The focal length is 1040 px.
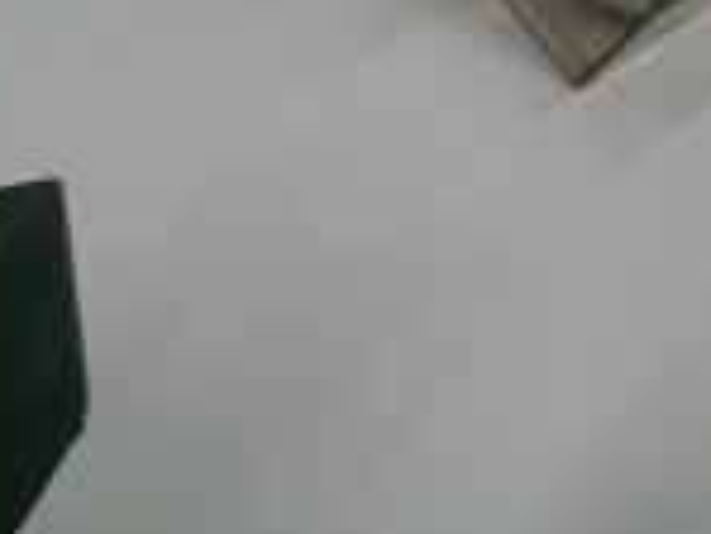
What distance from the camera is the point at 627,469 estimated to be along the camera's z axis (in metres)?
0.169

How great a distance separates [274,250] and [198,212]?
0.016m

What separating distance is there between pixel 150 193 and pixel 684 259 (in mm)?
103

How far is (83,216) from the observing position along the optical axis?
0.623ft

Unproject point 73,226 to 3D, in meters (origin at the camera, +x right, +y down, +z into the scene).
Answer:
(-0.049, -0.008, 0.188)

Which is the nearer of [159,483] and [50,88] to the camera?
[159,483]

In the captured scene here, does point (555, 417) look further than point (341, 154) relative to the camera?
No

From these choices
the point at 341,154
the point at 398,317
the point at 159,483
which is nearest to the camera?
the point at 159,483

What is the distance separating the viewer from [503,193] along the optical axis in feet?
0.678

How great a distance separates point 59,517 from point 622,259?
0.109 metres

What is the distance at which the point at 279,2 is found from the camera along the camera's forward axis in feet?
0.780

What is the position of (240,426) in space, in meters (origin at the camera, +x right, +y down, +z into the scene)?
(-0.017, 0.024, 0.166)

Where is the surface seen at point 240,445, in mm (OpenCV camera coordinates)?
(-17, 27, 164)

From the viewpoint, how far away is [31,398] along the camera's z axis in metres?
0.087

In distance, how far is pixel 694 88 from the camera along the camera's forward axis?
237 mm

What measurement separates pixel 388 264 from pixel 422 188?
21 mm

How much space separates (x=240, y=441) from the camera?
16.5 centimetres

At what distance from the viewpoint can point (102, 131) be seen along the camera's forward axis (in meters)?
0.204

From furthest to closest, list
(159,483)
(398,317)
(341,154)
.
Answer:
(341,154), (398,317), (159,483)

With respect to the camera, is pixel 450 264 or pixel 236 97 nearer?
pixel 450 264

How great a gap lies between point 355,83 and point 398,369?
74 mm

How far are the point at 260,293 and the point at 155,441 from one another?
32mm

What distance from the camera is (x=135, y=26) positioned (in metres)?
0.225
